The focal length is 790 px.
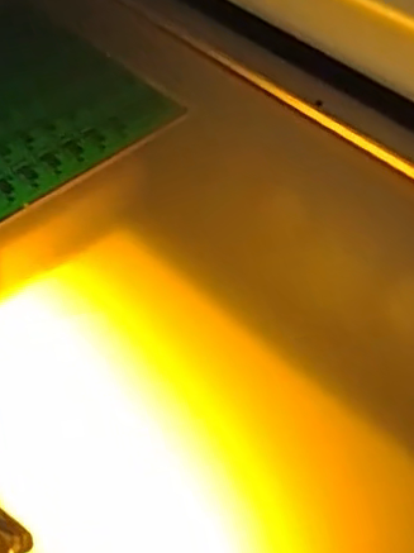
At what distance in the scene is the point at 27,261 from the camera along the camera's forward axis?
96.7cm

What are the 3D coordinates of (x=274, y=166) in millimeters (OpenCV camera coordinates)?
(83, -140, 999)

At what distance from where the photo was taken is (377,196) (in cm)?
93.5

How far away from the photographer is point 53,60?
0.948 metres

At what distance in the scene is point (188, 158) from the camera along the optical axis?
1.049 metres

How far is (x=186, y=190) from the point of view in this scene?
107.1 cm

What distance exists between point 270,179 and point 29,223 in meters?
0.309

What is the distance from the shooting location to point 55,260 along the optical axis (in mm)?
986

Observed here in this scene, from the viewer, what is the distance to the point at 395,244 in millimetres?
945

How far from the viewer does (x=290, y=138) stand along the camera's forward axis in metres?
0.970

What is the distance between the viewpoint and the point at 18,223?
3.126ft

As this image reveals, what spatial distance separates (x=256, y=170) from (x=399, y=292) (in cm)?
22.7

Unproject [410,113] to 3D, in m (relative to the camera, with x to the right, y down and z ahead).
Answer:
(0.229, -0.187, 0.912)

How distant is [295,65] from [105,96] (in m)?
0.233

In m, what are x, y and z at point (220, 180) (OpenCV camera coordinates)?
(0.018, -0.128, 1.043)

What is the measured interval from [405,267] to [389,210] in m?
0.069
